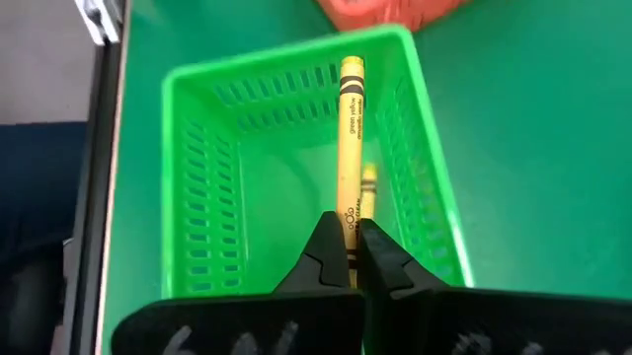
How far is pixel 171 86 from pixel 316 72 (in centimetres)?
6.5

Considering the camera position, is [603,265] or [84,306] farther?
[84,306]

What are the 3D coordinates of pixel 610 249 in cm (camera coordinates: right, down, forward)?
(14.3, 3.5, 15.6)

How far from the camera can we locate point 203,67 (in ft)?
0.464

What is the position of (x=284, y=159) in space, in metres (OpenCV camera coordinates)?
(-0.020, -0.011, 0.185)

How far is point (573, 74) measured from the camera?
0.181 meters

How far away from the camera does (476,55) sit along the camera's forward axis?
0.191 metres

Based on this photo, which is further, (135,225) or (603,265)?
(135,225)

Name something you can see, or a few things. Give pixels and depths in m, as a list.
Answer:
- green tray [197, 197]: 0.147 m
- yellow crayon [350, 148]: 0.109 m

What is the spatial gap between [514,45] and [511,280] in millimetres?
136

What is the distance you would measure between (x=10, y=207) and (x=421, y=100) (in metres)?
0.457

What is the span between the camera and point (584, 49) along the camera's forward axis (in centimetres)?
18.3

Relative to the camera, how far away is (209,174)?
6.24 inches

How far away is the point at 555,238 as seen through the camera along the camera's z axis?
0.527ft

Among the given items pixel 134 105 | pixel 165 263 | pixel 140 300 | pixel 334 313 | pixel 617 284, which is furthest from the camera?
pixel 134 105

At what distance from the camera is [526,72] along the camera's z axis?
0.185m

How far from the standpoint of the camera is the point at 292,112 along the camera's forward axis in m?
0.175

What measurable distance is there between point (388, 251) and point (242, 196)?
121 millimetres
